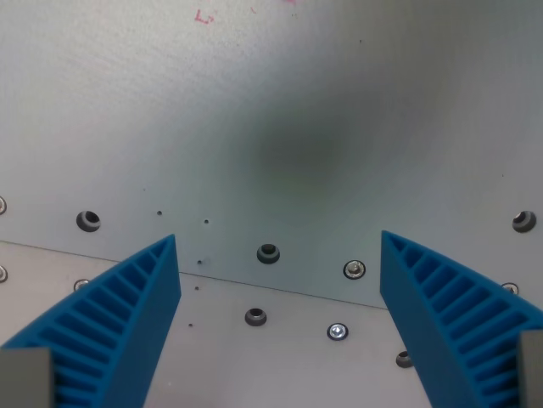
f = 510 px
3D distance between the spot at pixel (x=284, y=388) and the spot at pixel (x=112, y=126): 28.7 centimeters.
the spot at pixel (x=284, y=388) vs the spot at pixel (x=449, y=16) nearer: The spot at pixel (x=449, y=16).
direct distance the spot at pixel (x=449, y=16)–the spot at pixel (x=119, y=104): 23.8 centimeters.
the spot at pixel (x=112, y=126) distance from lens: 38.4 centimeters.
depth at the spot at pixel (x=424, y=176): 40.2 centimeters.
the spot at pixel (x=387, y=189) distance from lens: 40.7 centimeters.
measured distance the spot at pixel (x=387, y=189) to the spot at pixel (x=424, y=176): 3.0 centimeters.
